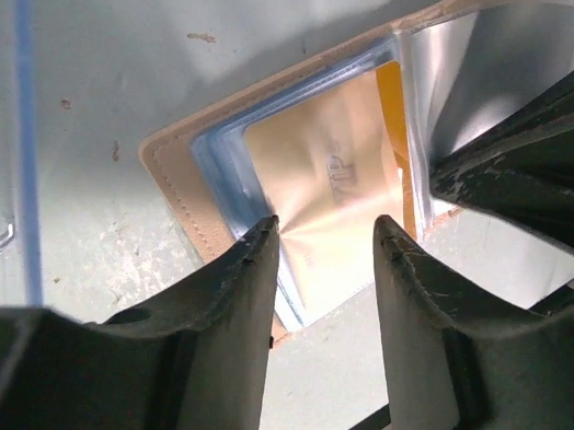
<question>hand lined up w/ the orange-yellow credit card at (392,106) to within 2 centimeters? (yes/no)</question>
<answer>No.</answer>
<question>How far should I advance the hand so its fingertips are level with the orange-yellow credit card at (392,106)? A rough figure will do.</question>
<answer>4 centimeters.</answer>
